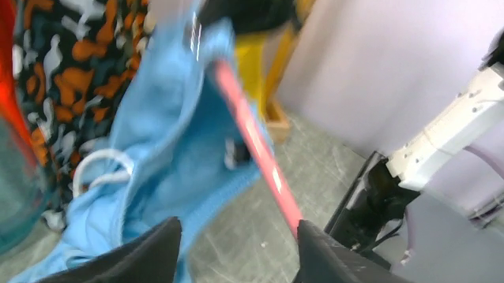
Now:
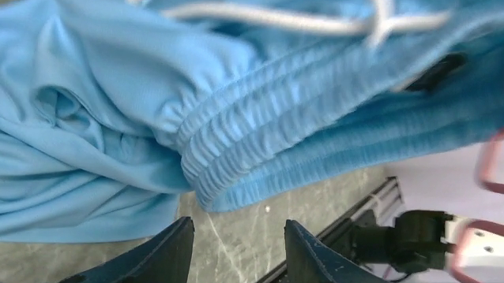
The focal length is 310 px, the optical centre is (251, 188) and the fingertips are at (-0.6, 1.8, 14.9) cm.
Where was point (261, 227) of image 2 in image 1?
[265, 259]
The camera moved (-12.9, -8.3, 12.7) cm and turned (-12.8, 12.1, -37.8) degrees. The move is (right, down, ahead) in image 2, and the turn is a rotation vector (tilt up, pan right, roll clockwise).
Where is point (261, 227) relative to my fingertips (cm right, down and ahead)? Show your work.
Same point in image 1: (265, 259)
Lens distortion: small
With the camera's turn undone = (265, 259) rotated by (12.8, -12.1, 37.8) degrees = (179, 167)
Disparity in x = 179 − 261 = -82 px
Pixels from centre = 179 − 251 = -72 px
Depth = (focal length × move right − pixels from centre × move ahead) ÷ disparity = (310 × (-12.9) − (-72) × 12.7) ÷ (-82) = (-3999 − (-914.4)) ÷ (-82) = -3084.6 ÷ (-82) = 37.6 cm
Right of the camera = (x − centre x) × depth ÷ focal length = (261 − 251) × 37.6 ÷ 310 = 1.2 cm
Down from the camera = (y − centre y) × depth ÷ focal length = (227 − 188) × 37.6 ÷ 310 = 4.7 cm
Offset = (right, down, depth) − fingertips = (1.2, 4.7, 37.6) − (-0.6, 1.8, 14.9) = (1.8, 2.9, 22.7) cm
Between the fingers? no
